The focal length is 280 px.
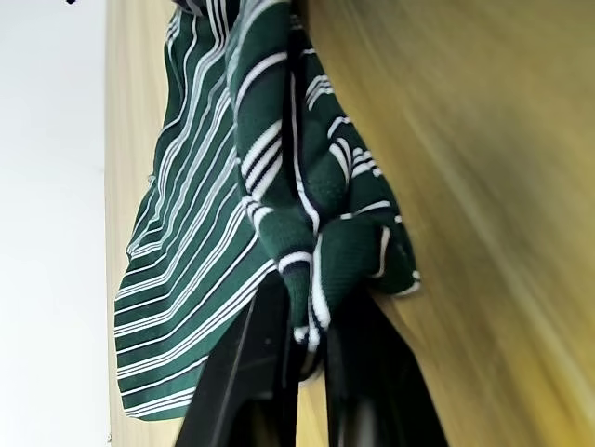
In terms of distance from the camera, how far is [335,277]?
65mm

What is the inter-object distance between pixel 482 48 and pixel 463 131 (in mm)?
21

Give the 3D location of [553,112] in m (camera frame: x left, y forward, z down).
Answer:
(-0.056, 0.062, -0.029)

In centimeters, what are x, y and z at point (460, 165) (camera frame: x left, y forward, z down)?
(-4.3, 7.6, -2.1)

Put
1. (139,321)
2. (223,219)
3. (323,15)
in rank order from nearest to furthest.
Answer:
(323,15) < (223,219) < (139,321)

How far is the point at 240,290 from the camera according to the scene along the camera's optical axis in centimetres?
14.4

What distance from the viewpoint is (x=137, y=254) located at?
0.838ft

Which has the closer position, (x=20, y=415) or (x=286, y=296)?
(x=286, y=296)

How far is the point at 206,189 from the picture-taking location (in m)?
0.182

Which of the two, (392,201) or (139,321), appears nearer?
(392,201)

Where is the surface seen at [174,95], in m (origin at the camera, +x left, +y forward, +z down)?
(0.099, 0.219, -0.113)

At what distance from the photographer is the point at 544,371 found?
6.1 cm

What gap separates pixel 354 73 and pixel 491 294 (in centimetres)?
8.3

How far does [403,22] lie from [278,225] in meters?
0.077

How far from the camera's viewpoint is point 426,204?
0.081m

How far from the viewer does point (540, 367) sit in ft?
0.203

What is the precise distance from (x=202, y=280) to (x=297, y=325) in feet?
0.408

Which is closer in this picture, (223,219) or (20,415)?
(223,219)

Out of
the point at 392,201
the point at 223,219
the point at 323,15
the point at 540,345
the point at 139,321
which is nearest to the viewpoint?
the point at 540,345

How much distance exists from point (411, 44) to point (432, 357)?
94mm

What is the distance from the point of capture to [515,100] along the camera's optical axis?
0.222 feet

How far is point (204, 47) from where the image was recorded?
0.175 meters

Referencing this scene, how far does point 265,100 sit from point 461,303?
8.3cm
